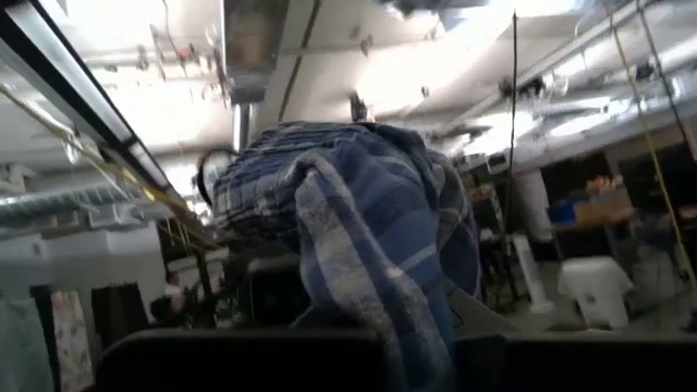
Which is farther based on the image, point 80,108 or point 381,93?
point 381,93

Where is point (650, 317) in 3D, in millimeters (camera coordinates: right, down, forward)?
(2597, 1032, 3040)

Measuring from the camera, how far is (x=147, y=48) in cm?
245.5

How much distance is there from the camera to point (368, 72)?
143.14 inches

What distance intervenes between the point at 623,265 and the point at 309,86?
3546mm

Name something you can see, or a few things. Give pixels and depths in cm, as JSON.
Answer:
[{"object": "shirt", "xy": [359, 240], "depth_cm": 7.1}]

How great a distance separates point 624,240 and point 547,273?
1.004 metres

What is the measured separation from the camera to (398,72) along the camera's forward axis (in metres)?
3.753

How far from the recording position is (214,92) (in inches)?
110.11

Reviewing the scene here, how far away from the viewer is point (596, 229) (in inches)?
138.08

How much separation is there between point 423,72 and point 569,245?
2404mm

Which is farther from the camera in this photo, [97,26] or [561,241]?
[561,241]

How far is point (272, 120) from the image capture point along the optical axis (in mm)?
4112

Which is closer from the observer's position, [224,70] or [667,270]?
[224,70]

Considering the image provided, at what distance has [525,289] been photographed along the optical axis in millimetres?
4399

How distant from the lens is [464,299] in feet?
0.229

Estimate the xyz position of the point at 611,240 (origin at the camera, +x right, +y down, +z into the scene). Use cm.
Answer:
(252.3, 40.5, 340.0)

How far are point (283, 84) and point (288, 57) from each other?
440mm
